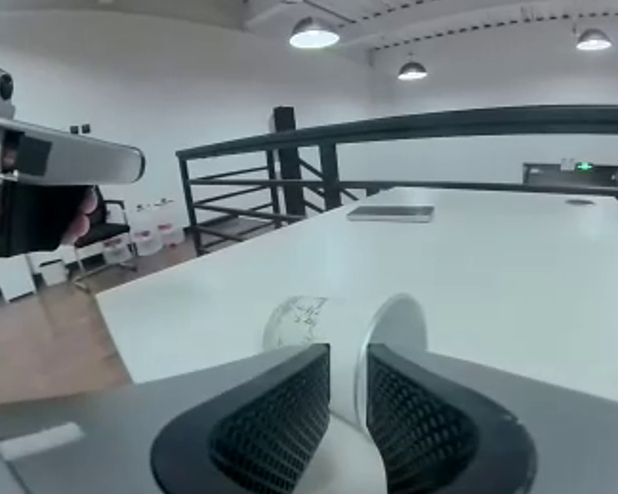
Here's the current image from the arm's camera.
(1) Point (153, 102) vs point (178, 277): how much deeper into the scene is the first? Report lengths in m. Reply in plain English.
Solution: My estimate is 2.59 meters.
(2) At what distance from the camera does the cup at (288, 321) appear? Report lengths in m. Reply in plain English.
Solution: Somewhere near 0.15 meters.
(3) What's the depth to point (504, 102)? Report lengths in m. Reply in plain English.
Solution: Around 4.18 meters.
(4) How far is it from the cup at (288, 321) over to point (178, 277)? Report lengths in m. Reply in plain English.
Solution: Approximately 0.28 meters.
(5) distance from camera to point (344, 250)? Report lengths in m. Reply in plain English.
Solution: 0.40 meters from the camera.
(6) How far back from point (115, 21) is point (172, 52) along the optical axis? Report lengths in m. Reply in plain English.
Solution: Something like 0.56 meters.
(7) Give me the direct distance from point (172, 52) to point (344, 250). Report lengths in m. Reply in plain English.
Solution: 3.84 meters or so.
(8) What's the distance to point (403, 220) from the camera position? Report lengths in m. Reply in plain English.
Solution: The camera is 0.49 meters from point (403, 220).
